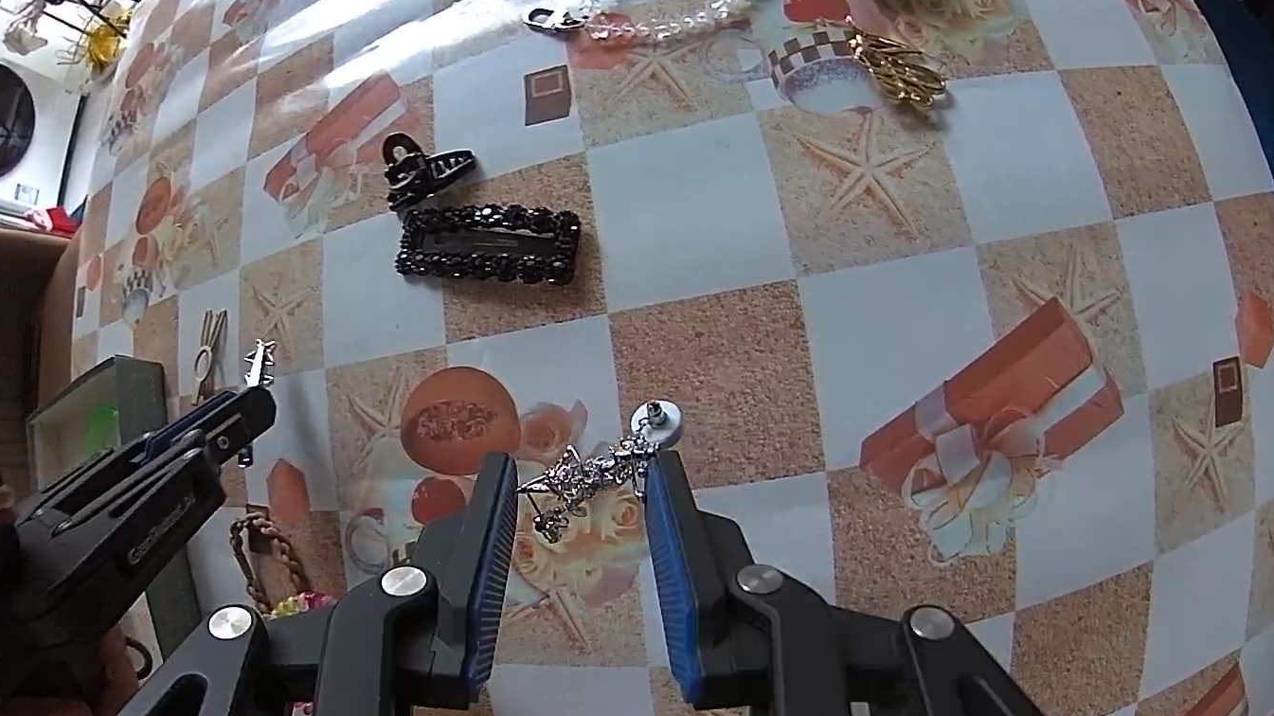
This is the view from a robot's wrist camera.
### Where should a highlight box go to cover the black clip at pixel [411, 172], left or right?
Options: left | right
left

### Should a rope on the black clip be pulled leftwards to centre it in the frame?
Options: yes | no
no

